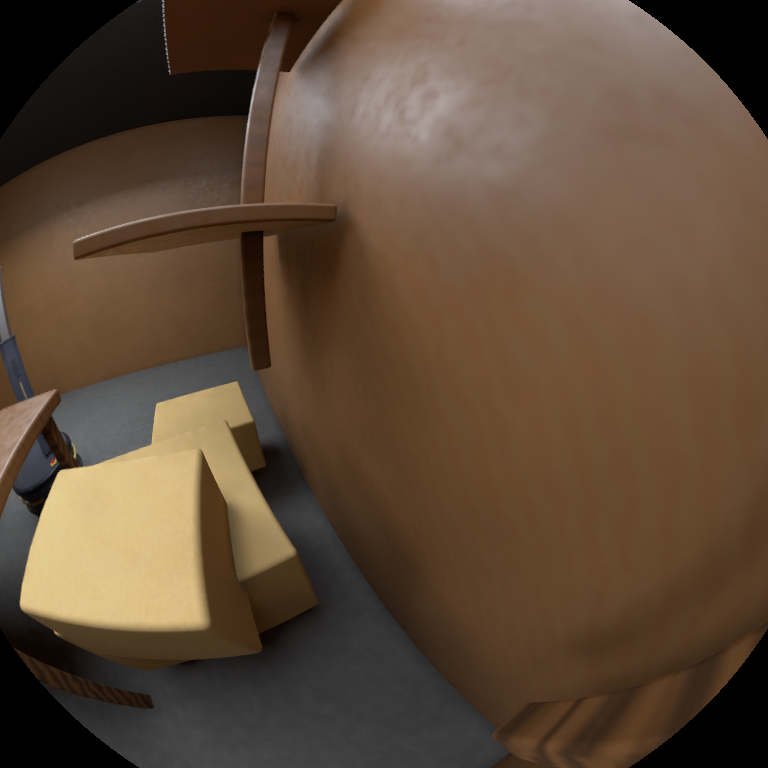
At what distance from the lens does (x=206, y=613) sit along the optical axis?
17.8cm

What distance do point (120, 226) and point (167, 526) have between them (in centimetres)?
41.2

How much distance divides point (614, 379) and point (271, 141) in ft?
4.411

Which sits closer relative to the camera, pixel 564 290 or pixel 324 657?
pixel 564 290

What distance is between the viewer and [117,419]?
1.354 meters

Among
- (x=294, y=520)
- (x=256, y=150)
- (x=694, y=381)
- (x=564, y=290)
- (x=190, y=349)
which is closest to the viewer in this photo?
(x=694, y=381)

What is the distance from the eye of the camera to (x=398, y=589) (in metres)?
0.565

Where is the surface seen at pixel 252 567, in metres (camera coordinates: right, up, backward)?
(-0.230, -0.321, -0.367)

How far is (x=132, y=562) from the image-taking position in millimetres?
189

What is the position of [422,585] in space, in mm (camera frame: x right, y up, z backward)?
(78, -407, -447)

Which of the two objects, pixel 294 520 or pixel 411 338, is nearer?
pixel 411 338

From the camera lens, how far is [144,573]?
185mm

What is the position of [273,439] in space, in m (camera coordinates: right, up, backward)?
(-0.627, -0.315, -1.450)

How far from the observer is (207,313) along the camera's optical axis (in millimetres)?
2246

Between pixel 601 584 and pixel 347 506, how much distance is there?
26.65 inches

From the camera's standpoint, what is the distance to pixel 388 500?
1.583ft

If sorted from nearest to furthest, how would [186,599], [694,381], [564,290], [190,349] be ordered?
[694,381] → [564,290] → [186,599] → [190,349]

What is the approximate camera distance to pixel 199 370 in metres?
2.106

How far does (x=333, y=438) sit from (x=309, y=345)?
0.245 meters

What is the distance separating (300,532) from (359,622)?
43.9 centimetres

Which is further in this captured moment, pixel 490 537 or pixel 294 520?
pixel 294 520

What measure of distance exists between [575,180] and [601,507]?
0.808ft

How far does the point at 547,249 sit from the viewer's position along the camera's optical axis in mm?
160
